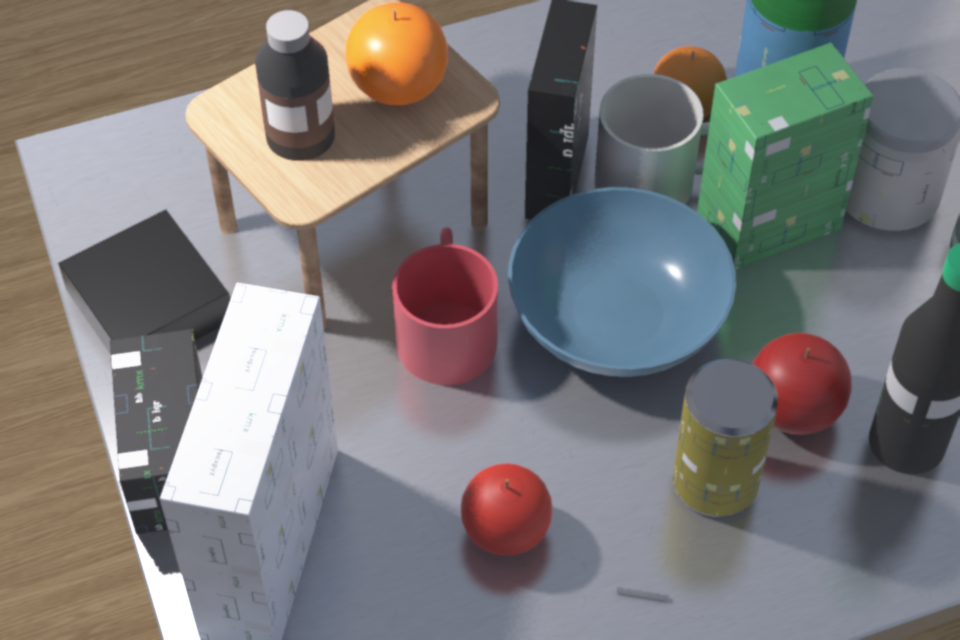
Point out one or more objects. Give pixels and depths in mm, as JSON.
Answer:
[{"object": "bottle", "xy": [294, 89], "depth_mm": 1364}]

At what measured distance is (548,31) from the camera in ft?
4.894

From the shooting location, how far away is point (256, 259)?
1562 millimetres

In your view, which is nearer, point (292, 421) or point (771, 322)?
point (292, 421)

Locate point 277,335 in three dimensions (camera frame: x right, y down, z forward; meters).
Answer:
(-0.137, 0.010, 1.271)

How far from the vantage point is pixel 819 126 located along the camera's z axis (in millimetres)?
1444

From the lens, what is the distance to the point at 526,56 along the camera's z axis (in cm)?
169.6

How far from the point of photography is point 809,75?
145.7 cm

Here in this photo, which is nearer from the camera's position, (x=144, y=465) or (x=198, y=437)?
(x=198, y=437)

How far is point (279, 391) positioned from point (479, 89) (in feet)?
1.139

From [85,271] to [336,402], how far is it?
0.230m

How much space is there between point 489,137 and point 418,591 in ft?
1.461

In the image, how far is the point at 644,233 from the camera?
1.549 meters

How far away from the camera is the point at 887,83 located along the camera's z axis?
1522 mm

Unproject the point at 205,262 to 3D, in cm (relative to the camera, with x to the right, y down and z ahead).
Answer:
(-22.1, -4.6, 151.2)

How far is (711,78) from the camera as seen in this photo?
1.608 m

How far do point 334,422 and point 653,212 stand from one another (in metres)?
0.326

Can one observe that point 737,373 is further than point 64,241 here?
No
